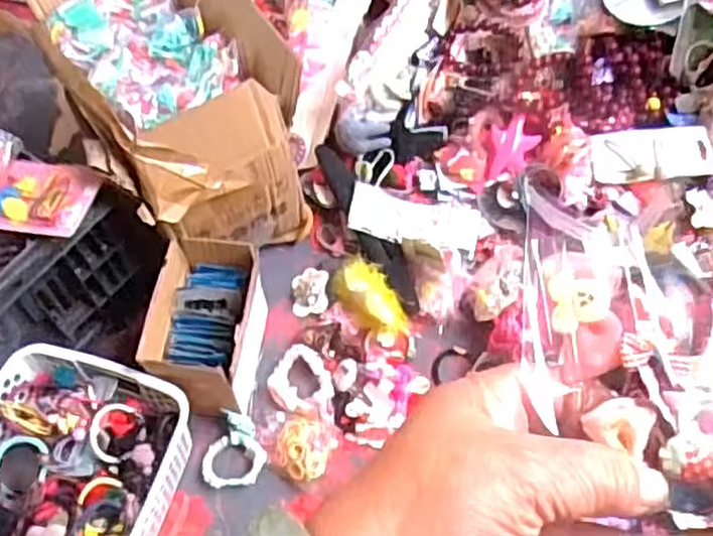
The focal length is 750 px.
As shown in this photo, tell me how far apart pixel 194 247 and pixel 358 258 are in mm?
187

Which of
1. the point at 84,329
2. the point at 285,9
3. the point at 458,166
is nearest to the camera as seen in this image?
the point at 84,329

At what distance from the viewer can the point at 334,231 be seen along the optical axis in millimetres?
904

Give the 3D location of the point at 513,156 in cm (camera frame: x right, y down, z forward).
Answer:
(18.6, -13.2, 89.1)

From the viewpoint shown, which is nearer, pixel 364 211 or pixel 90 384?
pixel 90 384

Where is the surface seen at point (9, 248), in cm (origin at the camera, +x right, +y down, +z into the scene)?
(-32.8, -1.9, 70.9)

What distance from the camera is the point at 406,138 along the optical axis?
3.001 feet

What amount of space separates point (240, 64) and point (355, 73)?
0.712ft

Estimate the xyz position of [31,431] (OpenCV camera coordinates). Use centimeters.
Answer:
(-31.3, 15.8, 72.2)

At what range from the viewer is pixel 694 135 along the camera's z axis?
870mm

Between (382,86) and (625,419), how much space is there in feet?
2.386

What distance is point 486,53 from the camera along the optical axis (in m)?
0.918

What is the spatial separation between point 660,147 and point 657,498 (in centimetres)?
70.3

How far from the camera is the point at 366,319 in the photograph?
32.21 inches

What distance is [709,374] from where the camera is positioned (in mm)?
252

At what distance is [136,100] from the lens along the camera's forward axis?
714 millimetres

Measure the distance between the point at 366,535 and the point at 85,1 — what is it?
2.485 ft

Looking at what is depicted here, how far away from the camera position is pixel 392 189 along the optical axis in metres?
0.902

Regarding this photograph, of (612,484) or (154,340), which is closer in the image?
(612,484)

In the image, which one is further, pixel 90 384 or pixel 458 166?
pixel 458 166

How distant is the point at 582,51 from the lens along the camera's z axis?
0.911m

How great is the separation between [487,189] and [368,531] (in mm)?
713

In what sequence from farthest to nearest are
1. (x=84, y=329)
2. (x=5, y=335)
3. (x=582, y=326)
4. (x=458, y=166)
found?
(x=458, y=166) → (x=84, y=329) → (x=5, y=335) → (x=582, y=326)
